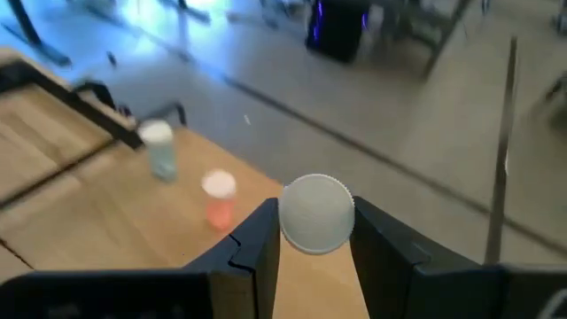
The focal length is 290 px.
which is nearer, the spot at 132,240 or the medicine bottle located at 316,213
The medicine bottle located at 316,213.
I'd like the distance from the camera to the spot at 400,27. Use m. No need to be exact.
~2.79 m.
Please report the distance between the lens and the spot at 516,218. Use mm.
~1712 mm.
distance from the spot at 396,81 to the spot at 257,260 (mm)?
~2819 mm.
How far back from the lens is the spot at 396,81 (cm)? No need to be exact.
~260 cm.
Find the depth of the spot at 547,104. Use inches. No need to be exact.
~109 in.
